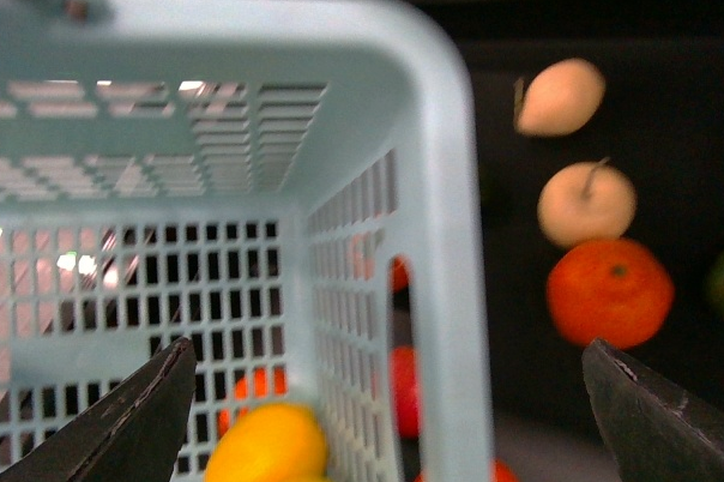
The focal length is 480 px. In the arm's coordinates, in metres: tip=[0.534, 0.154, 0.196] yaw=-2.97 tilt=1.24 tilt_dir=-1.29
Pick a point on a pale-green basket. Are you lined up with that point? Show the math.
Pale-green basket: pixel (442, 197)
Spot straight below the gripper: (438, 463)
Error right in the picture ≈ 0.018 m
Error up in the picture ≈ 0.066 m
Picture right, in the arm's axes = (cos(yaw), sin(yaw)) = (cos(-2.97), sin(-2.97)) = (-0.985, -0.171)
Picture up, in the arm's axes = (-sin(yaw), cos(yaw)) = (0.171, -0.985)
Move = error right · picture right + error up · picture up = 0.018 · (-0.985, -0.171) + 0.066 · (0.171, -0.985) = (-0.006, -0.068) m
New position = tip + move = (0.534, 0.154) + (-0.006, -0.068) = (0.528, 0.086) m
Distance to move = √((-0.006)² + (-0.068)²) = 0.068 m
Lined up (within 0.02 m)? 0.068 ≥ 0.02, so no
